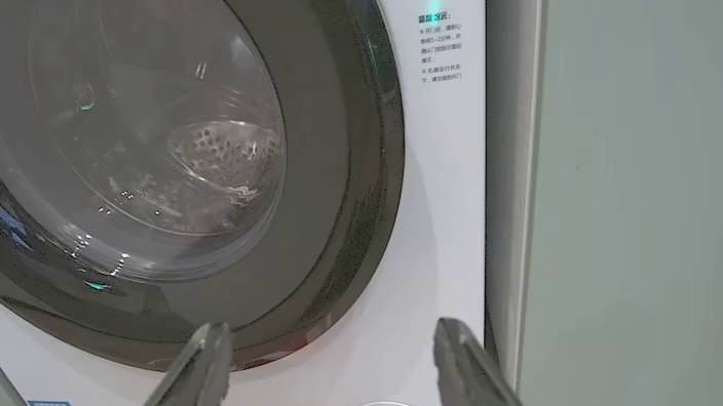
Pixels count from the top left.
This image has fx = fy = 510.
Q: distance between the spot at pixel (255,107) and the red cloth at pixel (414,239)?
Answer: Not in this picture.
Camera distance of the door at pixel (123,130)?
Answer: 18.1 inches.
Estimate depth: the spot at pixel (160,166).
Answer: 18.7 inches.
